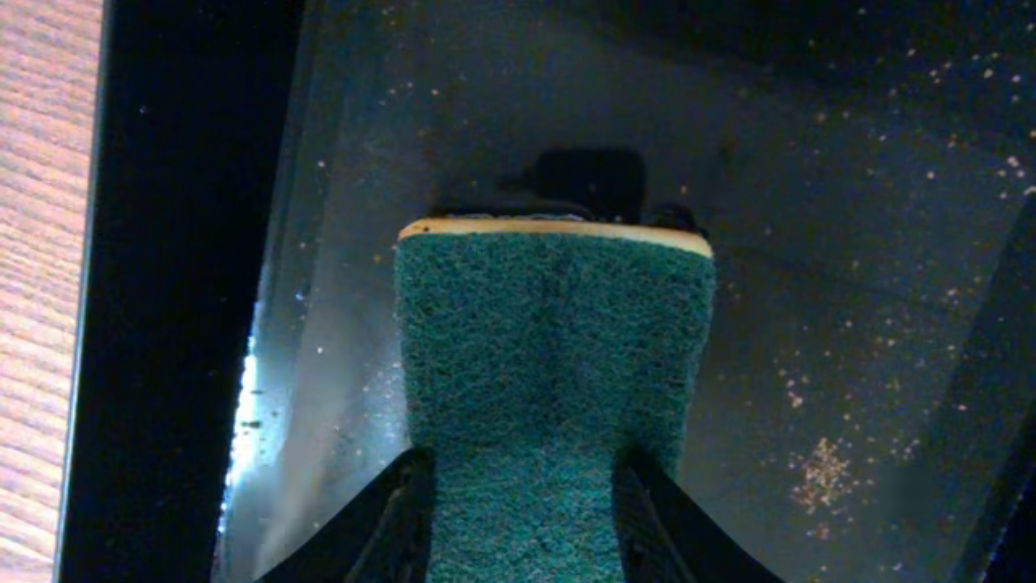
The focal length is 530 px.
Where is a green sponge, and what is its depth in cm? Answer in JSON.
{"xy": [556, 318], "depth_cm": 8.7}
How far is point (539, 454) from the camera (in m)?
0.093
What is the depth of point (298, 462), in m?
0.127
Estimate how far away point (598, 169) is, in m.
0.110
